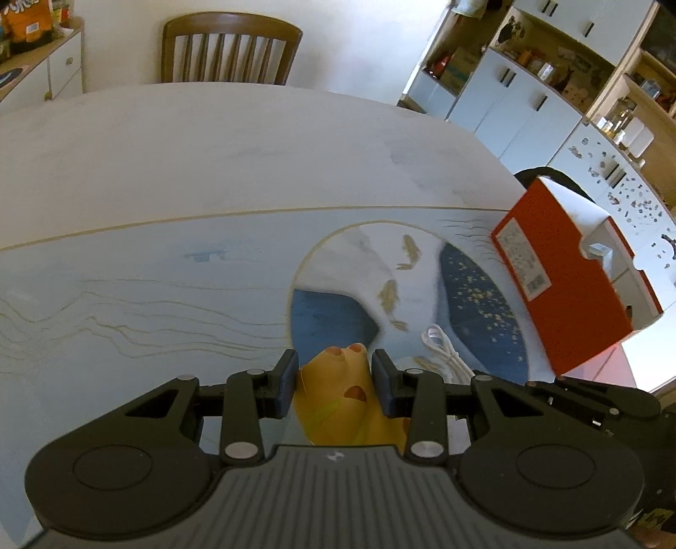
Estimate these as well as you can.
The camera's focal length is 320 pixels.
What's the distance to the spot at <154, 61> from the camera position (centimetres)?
73.4 cm
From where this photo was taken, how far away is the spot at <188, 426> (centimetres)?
7.3 cm
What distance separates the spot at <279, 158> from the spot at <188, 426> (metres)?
0.315 m
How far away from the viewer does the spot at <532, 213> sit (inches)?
12.5 in
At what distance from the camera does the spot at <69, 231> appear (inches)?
7.9 in
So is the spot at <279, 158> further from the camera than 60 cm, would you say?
No
